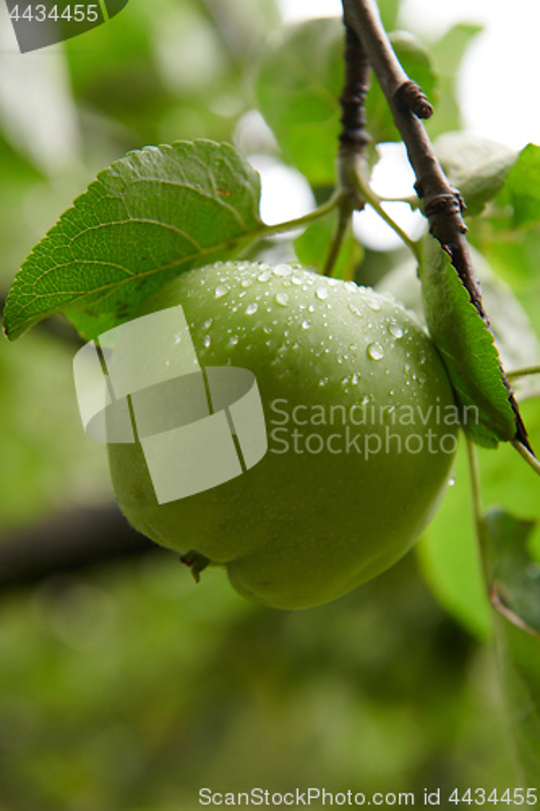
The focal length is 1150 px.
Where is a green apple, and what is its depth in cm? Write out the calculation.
Pixel: (317, 435)
Opposite edges: (291, 607), (320, 276)
Apparent span = √((320 - 291)² + (607 - 276)²) = 332 px
Real span ≈ 6.8 cm
Depth = focal length × real span / apparent span = 1150 × 6.8 / 332 = 23.6 cm
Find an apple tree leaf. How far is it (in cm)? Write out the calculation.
Pixel: (466, 349)
Opposite edges: (425, 237), (498, 441)
Apparent span = √((498 - 425)² + (441 - 237)²) = 217 px
Real span ≈ 4.4 cm
Depth = focal length × real span / apparent span = 1150 × 4.4 / 217 = 23.3 cm
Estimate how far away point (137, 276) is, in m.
0.256
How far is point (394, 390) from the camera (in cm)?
23.6
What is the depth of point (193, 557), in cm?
24.8
